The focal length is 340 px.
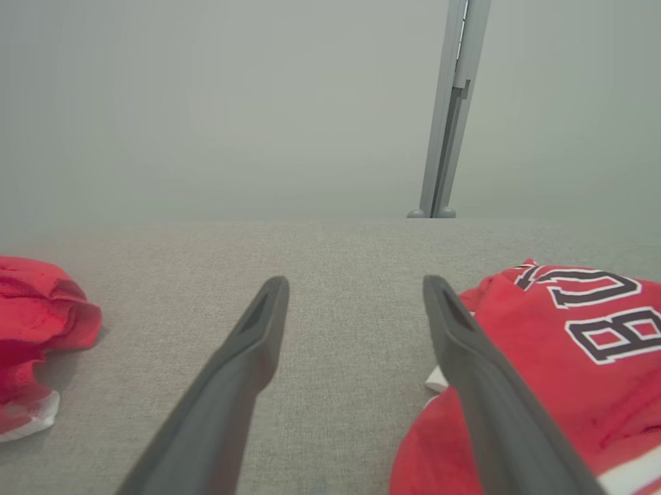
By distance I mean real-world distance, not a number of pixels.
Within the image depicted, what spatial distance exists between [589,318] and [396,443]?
125mm

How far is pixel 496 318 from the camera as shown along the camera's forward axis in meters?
0.179

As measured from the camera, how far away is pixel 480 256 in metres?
0.330

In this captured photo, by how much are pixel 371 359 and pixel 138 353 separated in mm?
154

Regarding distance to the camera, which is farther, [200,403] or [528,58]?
[528,58]

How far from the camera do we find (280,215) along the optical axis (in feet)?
2.424

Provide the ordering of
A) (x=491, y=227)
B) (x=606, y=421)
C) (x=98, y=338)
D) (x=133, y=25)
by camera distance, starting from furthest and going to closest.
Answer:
(x=133, y=25), (x=491, y=227), (x=98, y=338), (x=606, y=421)

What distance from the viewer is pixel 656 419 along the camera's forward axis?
0.129 m

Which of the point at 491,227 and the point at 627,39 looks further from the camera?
the point at 627,39

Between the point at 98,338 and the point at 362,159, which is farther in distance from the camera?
the point at 362,159

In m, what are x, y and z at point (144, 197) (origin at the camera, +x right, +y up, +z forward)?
(-0.369, 0.099, 0.707)

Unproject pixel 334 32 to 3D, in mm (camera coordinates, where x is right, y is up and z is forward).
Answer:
(7, 359, 575)

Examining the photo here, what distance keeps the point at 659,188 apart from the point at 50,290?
1.098m

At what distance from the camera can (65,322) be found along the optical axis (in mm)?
222

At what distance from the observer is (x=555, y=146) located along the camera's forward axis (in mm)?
680

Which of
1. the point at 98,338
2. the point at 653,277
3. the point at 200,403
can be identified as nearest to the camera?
the point at 200,403

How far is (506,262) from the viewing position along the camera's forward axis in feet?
1.040

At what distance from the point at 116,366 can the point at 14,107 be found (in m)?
0.649

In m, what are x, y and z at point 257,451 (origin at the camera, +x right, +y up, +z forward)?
(-0.037, -0.105, 0.172)

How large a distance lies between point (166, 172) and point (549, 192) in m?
0.818

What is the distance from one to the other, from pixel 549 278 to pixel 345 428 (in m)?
0.146

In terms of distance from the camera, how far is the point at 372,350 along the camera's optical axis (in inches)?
8.84

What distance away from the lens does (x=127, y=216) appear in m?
0.721
